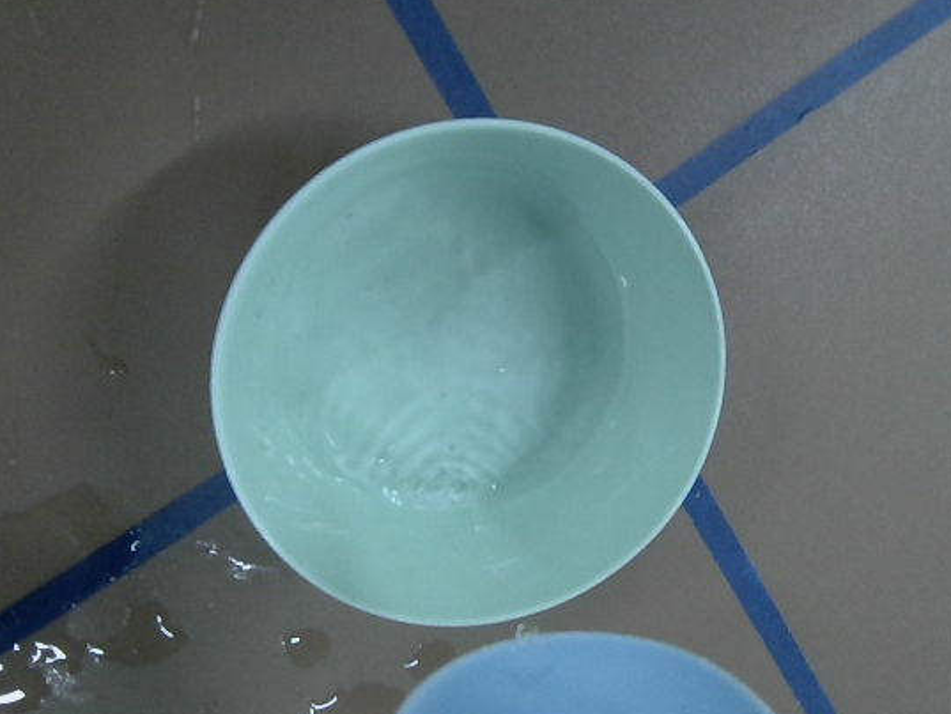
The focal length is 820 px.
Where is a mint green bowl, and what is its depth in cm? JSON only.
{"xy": [470, 344], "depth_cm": 22.5}
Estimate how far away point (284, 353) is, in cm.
20.7
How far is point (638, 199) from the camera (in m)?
0.188
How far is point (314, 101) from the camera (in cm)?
20.5
